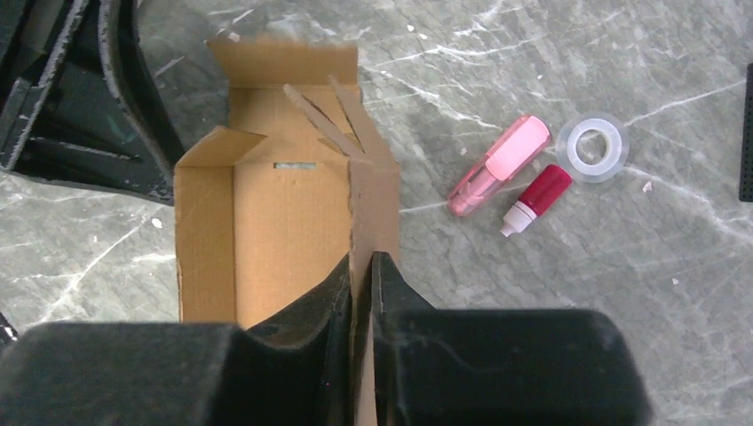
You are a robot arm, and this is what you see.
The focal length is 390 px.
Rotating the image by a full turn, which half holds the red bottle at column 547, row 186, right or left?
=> right
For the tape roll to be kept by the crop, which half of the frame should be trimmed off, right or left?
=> left
